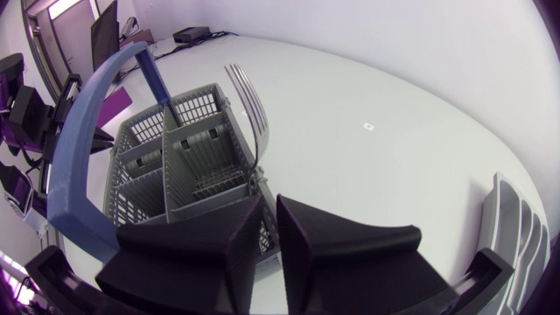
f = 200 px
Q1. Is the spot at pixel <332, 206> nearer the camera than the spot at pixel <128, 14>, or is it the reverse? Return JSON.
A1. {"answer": "spot at pixel <332, 206>"}

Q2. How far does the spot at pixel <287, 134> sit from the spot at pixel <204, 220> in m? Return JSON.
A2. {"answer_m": 0.284}

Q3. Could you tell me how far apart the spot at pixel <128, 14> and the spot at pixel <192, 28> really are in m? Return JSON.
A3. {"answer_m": 1.766}

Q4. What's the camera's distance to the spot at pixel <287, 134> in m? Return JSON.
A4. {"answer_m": 0.338}

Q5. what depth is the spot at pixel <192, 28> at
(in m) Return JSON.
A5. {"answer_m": 0.891}

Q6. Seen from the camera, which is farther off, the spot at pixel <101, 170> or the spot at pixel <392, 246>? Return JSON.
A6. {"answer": "spot at pixel <101, 170>"}

